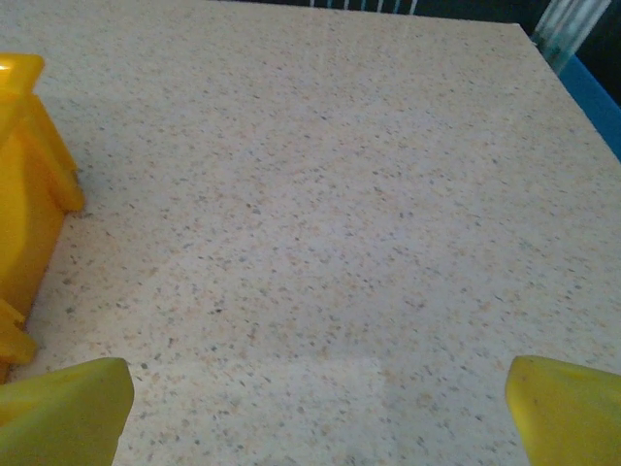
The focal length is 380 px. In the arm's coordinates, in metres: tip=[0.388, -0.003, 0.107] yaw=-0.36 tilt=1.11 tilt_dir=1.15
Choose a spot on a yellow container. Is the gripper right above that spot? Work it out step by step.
Yellow container: at (40, 189)
Going straight down, the gripper lands at: (291, 441)
Offset right in the image ~ -0.133 m
Offset up in the image ~ 0.105 m
Image right, in the arm's axes = (cos(yaw), sin(yaw)) = (cos(-0.36), sin(-0.36)) = (0.936, -0.352)
Image up, in the arm's axes = (-sin(yaw), cos(yaw)) = (0.352, 0.936)
Move = offset right * image right + offset up * image up = -0.133 * (0.936, -0.352) + 0.105 * (0.352, 0.936) = (-0.088, 0.145) m
Goal = tip + move = (0.388, -0.003) + (-0.088, 0.145) = (0.300, 0.142) m
Distance to move = sqrt((-0.088)**2 + 0.145**2) = 0.170 m
Lined up (within 0.02 m)? 0.170 >= 0.02, so no
